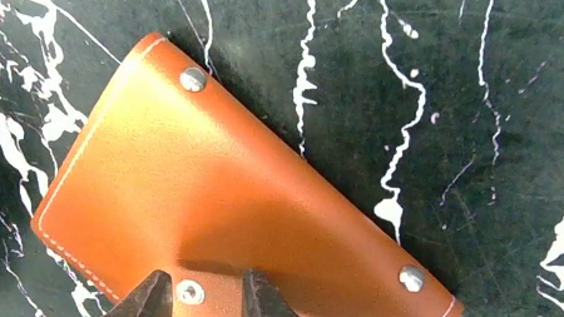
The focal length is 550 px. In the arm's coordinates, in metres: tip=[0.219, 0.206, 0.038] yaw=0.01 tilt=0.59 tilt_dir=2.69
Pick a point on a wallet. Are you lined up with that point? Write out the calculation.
Wallet: pixel (184, 196)
Going straight down, the gripper lands at: (219, 264)
Error right in the image ~ -0.011 m
Error up in the image ~ 0.019 m
Image right, in the arm's axes = (cos(yaw), sin(yaw)) = (cos(0.01), sin(0.01)) = (1.000, 0.010)
Image up, in the arm's axes = (-sin(yaw), cos(yaw)) = (-0.010, 1.000)
Move = error right * image right + error up * image up = -0.011 * (1.000, 0.010) + 0.019 * (-0.010, 1.000) = (-0.011, 0.019) m
New position = tip + move = (0.219, 0.206) + (-0.011, 0.019) = (0.208, 0.225) m
Distance to move = sqrt((-0.011)**2 + 0.019**2) = 0.022 m
Lined up (within 0.02 m)? 0.022 >= 0.02, so no
